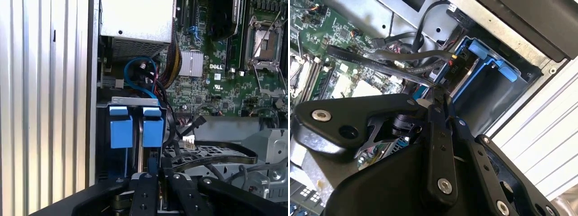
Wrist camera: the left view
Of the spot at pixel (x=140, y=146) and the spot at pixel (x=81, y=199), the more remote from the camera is the spot at pixel (x=140, y=146).
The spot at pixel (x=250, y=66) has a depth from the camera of 339 mm.
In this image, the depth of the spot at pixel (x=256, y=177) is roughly 217 mm.
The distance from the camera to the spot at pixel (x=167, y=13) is 155 mm.
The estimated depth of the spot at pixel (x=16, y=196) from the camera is 298 mm.
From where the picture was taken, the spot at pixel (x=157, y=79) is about 227 mm away.
